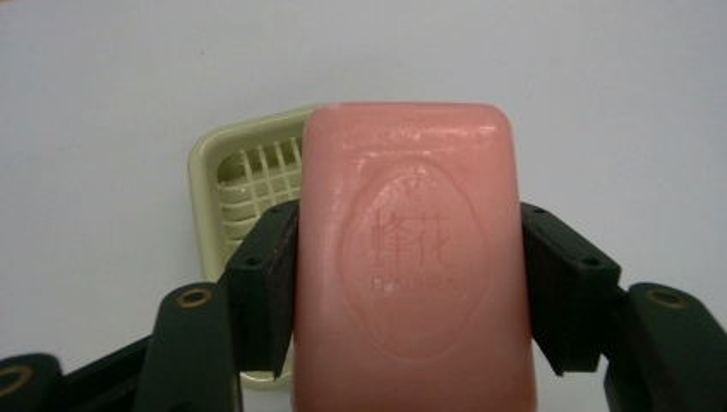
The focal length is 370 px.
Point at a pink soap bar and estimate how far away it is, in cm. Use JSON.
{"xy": [412, 325], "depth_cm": 7.6}
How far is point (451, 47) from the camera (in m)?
0.249
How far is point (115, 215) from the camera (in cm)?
19.3
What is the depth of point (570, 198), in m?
0.206
